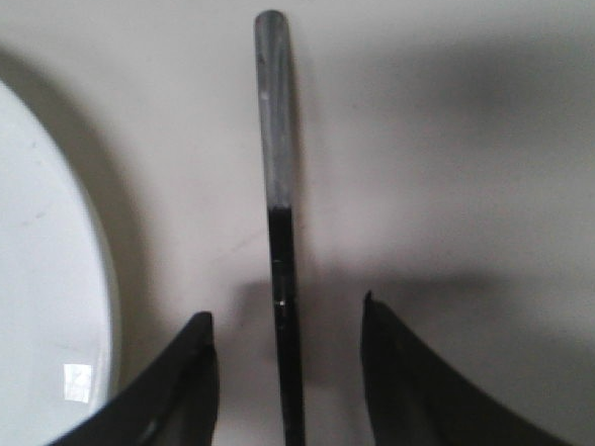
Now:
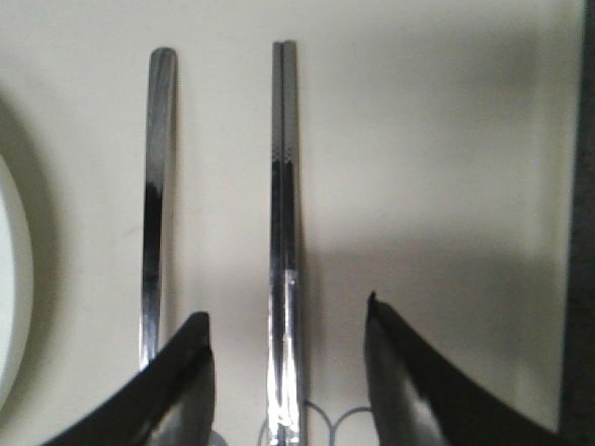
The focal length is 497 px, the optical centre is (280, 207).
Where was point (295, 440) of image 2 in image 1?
out of view
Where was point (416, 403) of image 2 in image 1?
on the gripper
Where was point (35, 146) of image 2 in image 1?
[109, 147]
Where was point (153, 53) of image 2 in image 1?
[257, 19]
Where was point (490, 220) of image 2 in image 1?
out of view
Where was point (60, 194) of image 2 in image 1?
[145, 205]
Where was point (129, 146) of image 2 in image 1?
[232, 137]
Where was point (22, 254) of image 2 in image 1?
[113, 283]
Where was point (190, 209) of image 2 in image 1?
[321, 211]
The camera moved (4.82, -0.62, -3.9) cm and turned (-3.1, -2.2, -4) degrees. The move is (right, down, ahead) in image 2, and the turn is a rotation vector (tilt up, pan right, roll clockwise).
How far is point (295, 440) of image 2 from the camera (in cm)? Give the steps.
Same point in image 1: out of view, so can't triangulate
Depth ≈ 16.3 cm
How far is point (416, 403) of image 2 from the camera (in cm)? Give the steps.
Same point in image 1: it moves with the camera, so can't triangulate
Depth ≈ 7.7 cm
